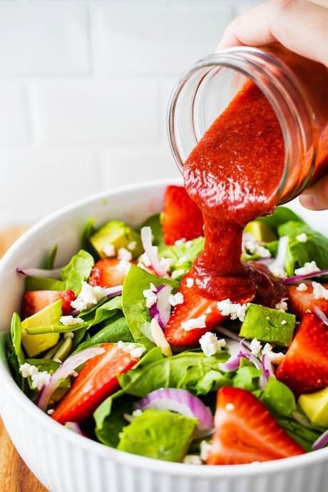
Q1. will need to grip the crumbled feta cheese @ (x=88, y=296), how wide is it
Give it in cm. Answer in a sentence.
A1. The crumbled feta cheese @ (x=88, y=296) has a width of 1.2 centimetres.

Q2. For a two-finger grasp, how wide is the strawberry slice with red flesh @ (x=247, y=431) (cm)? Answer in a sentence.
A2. To grasp the strawberry slice with red flesh @ (x=247, y=431), the gripper must open about 3.1 centimetres.

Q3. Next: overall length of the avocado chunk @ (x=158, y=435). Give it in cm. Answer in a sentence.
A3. At its longest, the avocado chunk @ (x=158, y=435) measures roughly 3.2 centimetres.

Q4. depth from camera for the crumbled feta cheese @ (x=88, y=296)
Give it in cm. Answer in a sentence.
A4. Measured from the camera, the crumbled feta cheese @ (x=88, y=296) is 56.8 centimetres away.

